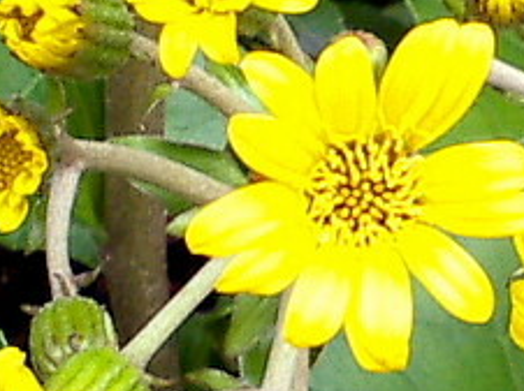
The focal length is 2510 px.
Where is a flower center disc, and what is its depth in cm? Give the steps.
Position in the image: (362, 190)
Opposite edges: (316, 223), (411, 158)
Size in the image = sqrt((411 - 316)^2 + (223 - 158)^2) = 115 px
Physical size ≈ 1.6 cm
Depth = focal length * physical size / size in the image = 2510 * 1.6 / 115 = 34.9 cm
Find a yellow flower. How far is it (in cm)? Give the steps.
Position in the image: (367, 190)
Opposite edges: (288, 338), (488, 28)
Size in the image = sqrt((488 - 288)^2 + (338 - 28)^2) = 369 px
Physical size ≈ 5.0 cm
Depth = focal length * physical size / size in the image = 2510 * 5.0 / 369 = 34.0 cm
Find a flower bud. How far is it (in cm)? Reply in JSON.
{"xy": [63, 26], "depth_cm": 35.2}
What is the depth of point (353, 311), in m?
0.338
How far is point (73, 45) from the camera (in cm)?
35.5
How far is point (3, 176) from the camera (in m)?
0.362
